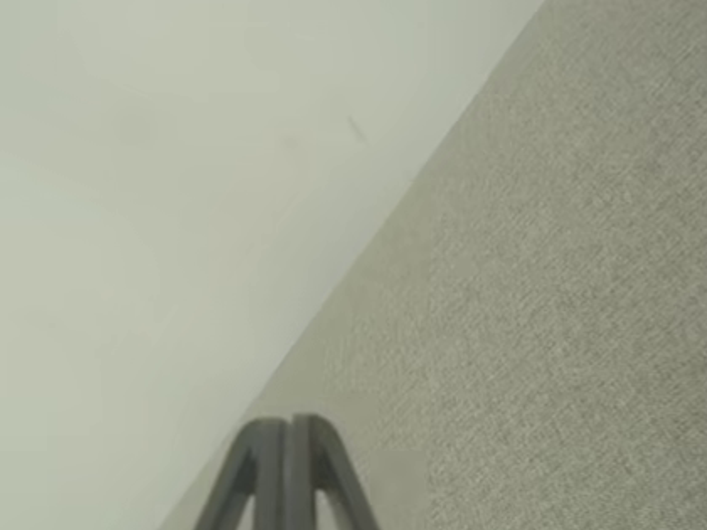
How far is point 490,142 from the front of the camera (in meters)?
0.409

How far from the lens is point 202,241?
2.015 ft

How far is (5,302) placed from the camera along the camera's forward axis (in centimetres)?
63.1

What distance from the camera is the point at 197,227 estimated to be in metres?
0.611

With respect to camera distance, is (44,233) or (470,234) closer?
(470,234)

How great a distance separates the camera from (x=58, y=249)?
24.16 inches

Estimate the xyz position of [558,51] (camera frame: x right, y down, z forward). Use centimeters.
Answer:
(9.0, -9.2, 39.4)

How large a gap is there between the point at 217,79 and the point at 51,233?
16.7 centimetres

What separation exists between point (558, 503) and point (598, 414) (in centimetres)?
2.8

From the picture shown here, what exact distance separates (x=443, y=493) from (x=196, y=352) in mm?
403

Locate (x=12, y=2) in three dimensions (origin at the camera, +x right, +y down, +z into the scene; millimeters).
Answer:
(-212, -161, 540)

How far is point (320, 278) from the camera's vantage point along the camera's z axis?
2.071 feet

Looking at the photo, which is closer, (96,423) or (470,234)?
(470,234)

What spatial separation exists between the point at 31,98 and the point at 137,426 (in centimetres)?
27.5

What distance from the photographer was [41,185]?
59.2 cm

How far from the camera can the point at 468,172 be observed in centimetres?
41.2

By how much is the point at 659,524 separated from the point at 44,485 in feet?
2.100

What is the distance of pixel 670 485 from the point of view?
0.658 ft

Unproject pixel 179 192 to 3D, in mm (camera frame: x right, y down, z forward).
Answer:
(-124, -50, 599)

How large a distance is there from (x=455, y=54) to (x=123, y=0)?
21.0 cm
